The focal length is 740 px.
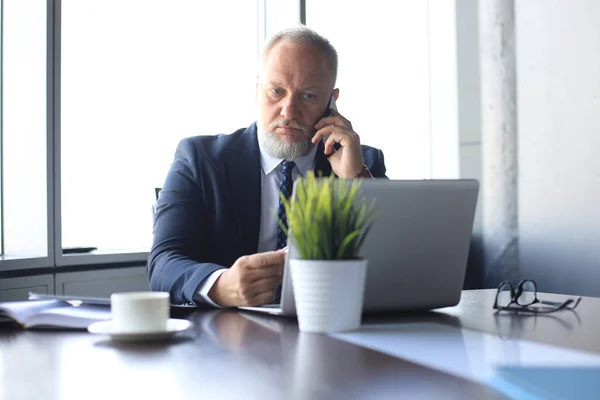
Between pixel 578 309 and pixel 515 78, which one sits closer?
pixel 578 309

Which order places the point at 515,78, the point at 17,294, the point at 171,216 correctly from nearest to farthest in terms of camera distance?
the point at 171,216 → the point at 17,294 → the point at 515,78

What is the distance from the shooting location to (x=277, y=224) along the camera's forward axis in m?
2.32

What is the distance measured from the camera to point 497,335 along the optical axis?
4.17ft

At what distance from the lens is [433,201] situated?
149 centimetres

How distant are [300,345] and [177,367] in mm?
237

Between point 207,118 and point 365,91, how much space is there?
1.13 meters

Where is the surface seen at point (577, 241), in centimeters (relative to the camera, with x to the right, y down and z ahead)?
(139, 21, 371)

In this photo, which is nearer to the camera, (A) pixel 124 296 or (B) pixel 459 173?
(A) pixel 124 296

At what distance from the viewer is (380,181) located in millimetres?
1429

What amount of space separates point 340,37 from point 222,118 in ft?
3.50

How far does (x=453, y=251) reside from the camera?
5.10 feet

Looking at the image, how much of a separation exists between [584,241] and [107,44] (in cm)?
256

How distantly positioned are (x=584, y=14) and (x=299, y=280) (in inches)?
115

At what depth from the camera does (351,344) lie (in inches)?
47.0

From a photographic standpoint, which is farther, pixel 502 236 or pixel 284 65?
pixel 502 236

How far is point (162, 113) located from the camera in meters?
3.93

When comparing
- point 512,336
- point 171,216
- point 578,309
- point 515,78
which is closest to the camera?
point 512,336

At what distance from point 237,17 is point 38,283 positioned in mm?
2079

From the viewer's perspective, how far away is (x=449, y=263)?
1563 mm

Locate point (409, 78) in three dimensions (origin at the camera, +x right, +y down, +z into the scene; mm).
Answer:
(677, -752, 4562)

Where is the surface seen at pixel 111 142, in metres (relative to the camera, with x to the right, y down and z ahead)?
(-0.93, -0.28, 3.65)

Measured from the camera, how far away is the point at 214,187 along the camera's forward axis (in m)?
2.30
